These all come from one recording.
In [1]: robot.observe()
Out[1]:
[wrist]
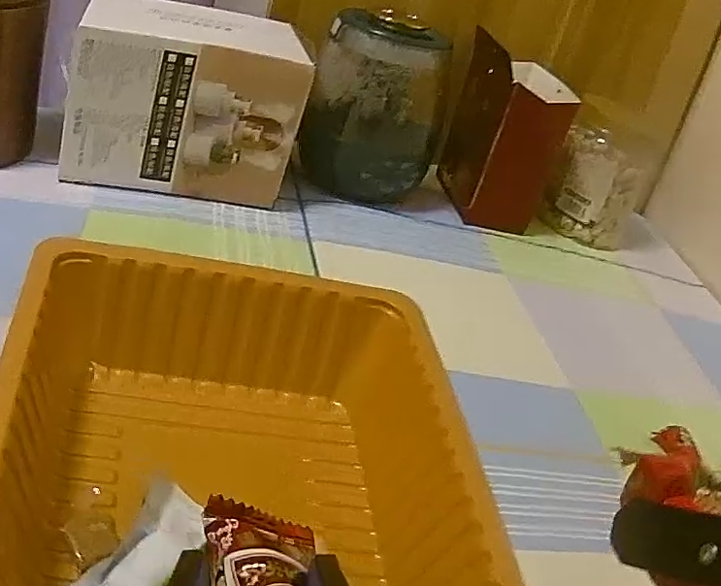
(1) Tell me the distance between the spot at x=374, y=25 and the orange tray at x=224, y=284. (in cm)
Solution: 31.8
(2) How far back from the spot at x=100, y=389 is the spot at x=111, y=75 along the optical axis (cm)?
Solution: 14.0
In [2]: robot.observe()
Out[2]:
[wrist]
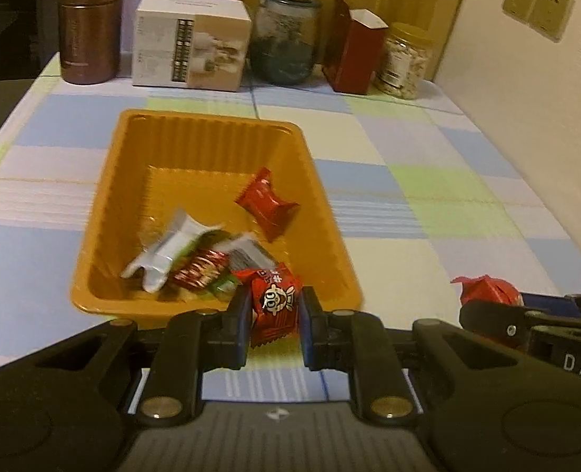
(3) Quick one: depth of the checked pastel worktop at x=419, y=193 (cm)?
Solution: 52.4
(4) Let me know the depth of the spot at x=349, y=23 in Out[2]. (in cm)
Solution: 61.4
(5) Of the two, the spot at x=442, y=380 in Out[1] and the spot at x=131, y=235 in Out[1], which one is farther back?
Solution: spot at x=131, y=235 in Out[1]
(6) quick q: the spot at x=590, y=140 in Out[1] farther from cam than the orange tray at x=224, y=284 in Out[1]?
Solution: Yep
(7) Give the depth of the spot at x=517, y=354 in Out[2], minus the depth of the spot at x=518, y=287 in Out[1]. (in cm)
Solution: -53.7
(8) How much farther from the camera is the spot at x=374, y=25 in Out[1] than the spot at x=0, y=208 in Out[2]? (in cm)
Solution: 24.7
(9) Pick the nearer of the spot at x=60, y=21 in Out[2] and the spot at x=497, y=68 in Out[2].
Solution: spot at x=60, y=21 in Out[2]
